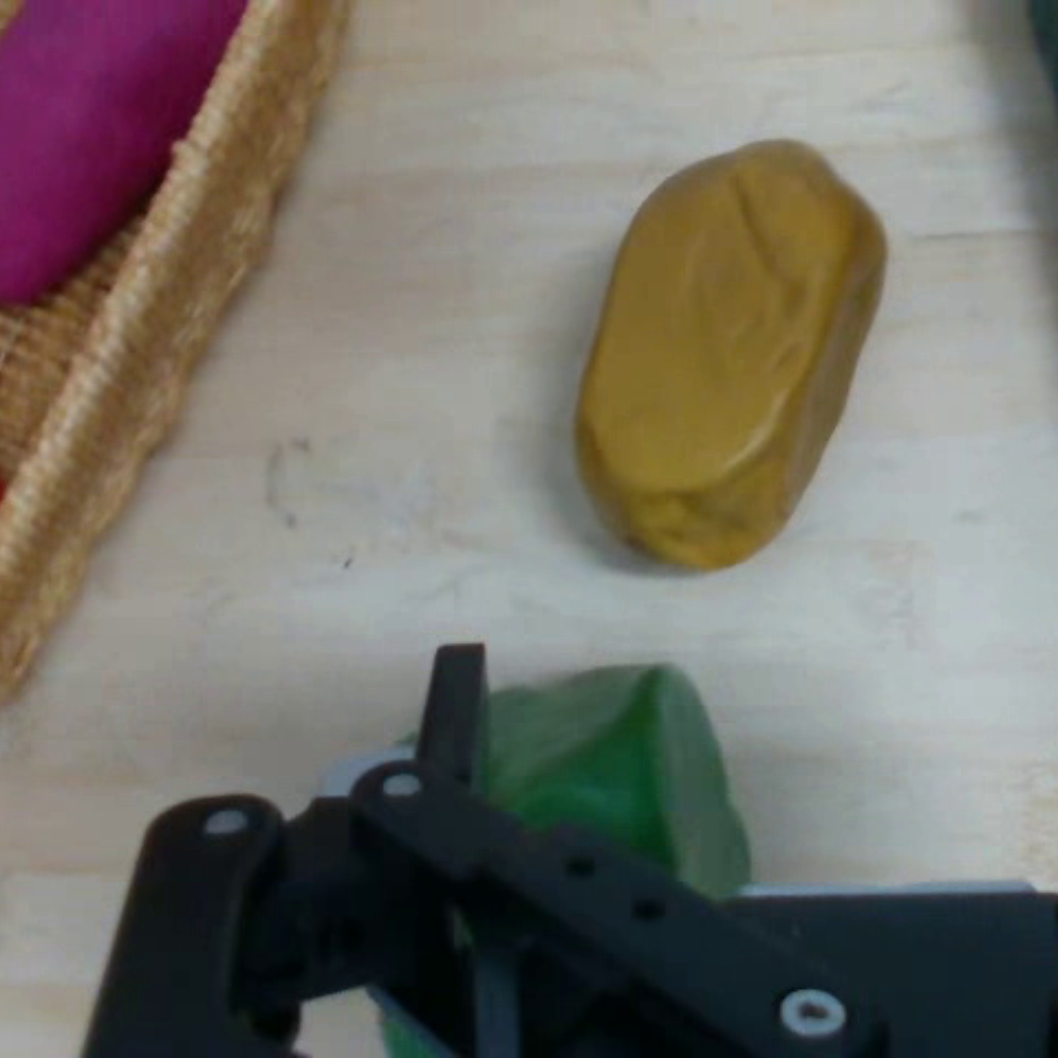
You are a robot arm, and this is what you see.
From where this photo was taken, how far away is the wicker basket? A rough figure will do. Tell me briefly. Roughly 26 centimetres from the viewpoint.
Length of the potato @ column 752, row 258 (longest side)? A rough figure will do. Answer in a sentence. I make the potato @ column 752, row 258 about 9 centimetres.
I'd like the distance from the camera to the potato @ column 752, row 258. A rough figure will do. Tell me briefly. 27 centimetres or so.
